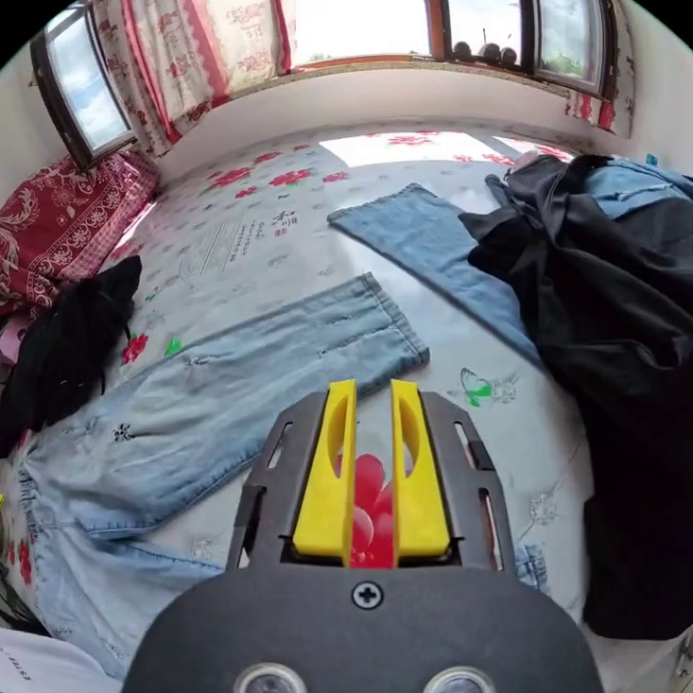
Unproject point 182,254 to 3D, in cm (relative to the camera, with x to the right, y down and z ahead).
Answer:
(-52.8, -31.5, 76.7)

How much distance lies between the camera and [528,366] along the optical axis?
351mm

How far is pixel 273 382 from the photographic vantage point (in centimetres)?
41.2

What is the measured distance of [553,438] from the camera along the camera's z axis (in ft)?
0.921

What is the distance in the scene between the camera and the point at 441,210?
0.638m

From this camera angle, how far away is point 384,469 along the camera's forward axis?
0.995 ft

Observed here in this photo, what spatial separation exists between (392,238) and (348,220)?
0.140 metres

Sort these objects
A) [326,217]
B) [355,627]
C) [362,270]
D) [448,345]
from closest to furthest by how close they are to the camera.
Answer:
[355,627], [448,345], [362,270], [326,217]

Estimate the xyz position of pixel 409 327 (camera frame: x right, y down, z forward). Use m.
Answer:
(0.103, -0.032, 0.430)

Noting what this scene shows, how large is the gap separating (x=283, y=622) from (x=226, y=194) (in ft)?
4.384

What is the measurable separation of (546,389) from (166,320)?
30.99 inches

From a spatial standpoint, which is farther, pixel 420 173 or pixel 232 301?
pixel 420 173

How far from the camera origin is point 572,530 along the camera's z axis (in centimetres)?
20.3

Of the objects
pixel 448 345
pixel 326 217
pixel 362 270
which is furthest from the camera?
pixel 326 217

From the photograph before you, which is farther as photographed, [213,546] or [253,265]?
[253,265]

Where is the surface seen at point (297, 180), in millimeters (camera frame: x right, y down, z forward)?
(-191, -650, 939)

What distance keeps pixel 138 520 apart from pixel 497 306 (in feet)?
2.302

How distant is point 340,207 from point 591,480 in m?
0.829

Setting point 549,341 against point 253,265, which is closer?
point 549,341

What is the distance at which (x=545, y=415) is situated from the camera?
0.992ft

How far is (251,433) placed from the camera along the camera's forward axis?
365mm

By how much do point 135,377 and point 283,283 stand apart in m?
0.392

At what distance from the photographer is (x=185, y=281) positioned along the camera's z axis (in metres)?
0.660
